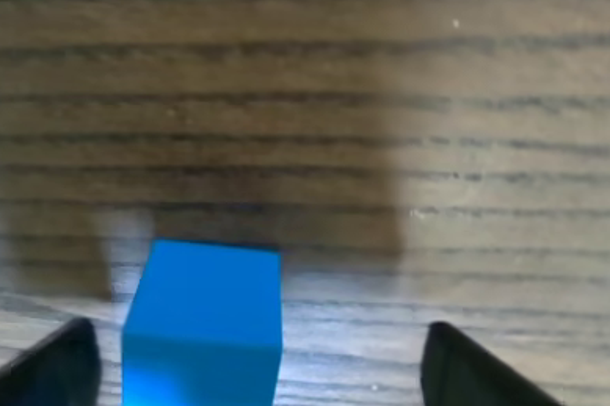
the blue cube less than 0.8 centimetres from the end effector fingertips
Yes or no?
No.

